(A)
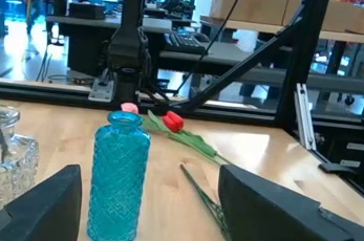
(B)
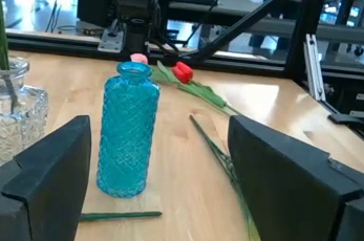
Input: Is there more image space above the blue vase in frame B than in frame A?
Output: no
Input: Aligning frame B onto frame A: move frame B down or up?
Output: down
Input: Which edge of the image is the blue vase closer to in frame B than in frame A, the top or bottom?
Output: top
